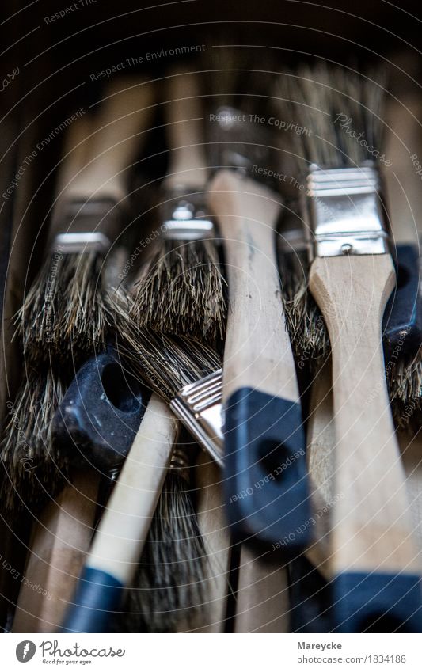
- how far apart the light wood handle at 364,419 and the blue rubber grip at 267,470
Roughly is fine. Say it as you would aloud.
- Three centimetres
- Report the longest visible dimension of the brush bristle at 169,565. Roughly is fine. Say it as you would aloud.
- Five centimetres
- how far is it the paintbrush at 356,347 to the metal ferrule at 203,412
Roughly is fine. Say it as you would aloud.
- Five centimetres
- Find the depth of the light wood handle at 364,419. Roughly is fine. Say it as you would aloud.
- Thirty centimetres
